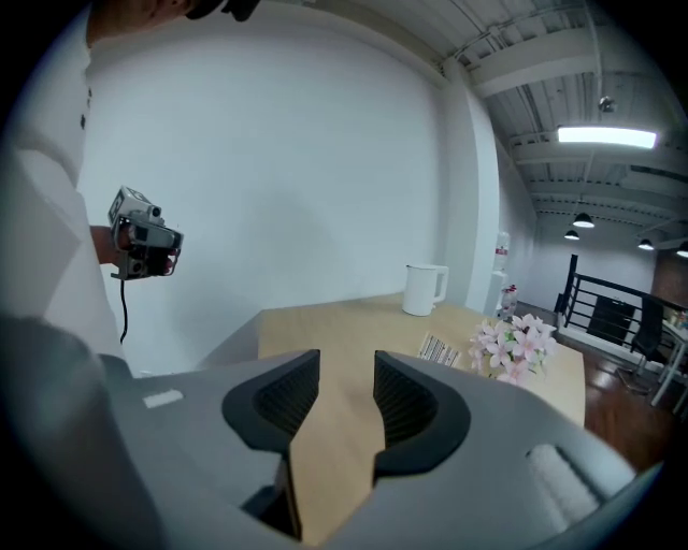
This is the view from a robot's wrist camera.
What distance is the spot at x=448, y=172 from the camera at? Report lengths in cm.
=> about 103.9 centimeters
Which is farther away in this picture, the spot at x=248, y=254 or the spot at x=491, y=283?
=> the spot at x=491, y=283
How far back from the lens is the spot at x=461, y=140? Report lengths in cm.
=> about 87.2 centimeters
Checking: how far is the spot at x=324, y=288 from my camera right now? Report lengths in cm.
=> about 80.7 centimeters
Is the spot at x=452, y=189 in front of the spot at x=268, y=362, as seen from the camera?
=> no
